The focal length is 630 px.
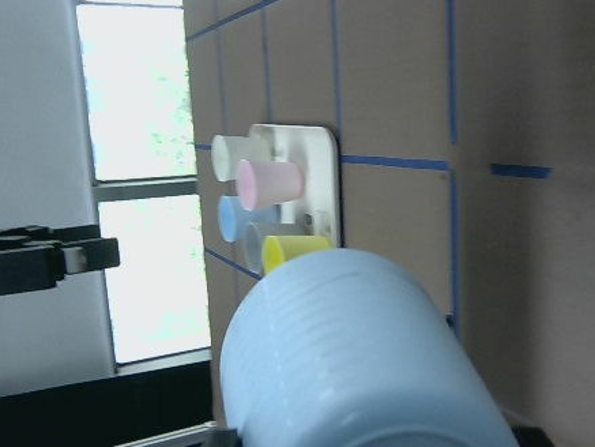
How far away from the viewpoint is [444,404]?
12.0 cm

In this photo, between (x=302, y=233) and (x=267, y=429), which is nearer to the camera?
(x=267, y=429)

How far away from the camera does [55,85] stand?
2192mm

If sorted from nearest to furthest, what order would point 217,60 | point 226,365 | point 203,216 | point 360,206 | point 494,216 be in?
point 226,365
point 494,216
point 360,206
point 217,60
point 203,216

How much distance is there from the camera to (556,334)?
53.1 cm

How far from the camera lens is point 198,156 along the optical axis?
58.09 inches

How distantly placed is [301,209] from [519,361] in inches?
18.48

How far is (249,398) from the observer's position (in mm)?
138

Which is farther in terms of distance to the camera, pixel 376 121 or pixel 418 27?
pixel 376 121

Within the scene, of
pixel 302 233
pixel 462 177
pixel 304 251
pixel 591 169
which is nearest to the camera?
pixel 591 169

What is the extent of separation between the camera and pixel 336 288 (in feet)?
0.53

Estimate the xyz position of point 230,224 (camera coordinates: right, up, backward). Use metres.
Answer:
(-0.114, -0.001, -1.087)

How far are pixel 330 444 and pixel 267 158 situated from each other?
3.114ft

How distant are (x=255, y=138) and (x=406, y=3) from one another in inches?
17.70

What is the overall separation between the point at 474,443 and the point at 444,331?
3.7cm

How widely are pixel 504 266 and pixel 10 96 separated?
6.523 feet

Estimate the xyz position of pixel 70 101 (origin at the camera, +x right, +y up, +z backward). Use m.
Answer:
(-0.782, 0.420, -2.218)

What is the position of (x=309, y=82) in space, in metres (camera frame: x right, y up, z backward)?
(0.018, 0.201, -0.897)

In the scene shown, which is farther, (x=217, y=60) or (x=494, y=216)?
(x=217, y=60)

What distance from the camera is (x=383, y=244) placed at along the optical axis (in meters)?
0.77

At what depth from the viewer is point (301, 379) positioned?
5.05 inches

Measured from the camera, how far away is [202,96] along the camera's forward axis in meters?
1.37

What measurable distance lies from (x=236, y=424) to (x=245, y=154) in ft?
3.01
